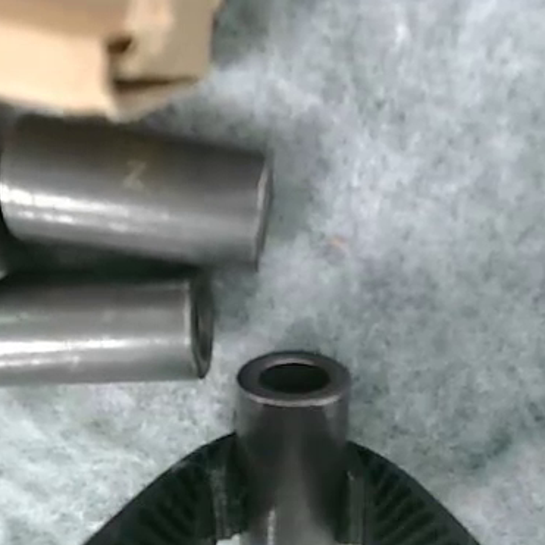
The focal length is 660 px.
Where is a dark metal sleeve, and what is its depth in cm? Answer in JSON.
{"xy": [293, 441], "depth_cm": 10.1}
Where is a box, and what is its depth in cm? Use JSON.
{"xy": [28, 60], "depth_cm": 5.6}
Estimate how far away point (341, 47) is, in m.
0.096
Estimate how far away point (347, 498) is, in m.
0.113
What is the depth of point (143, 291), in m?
0.097
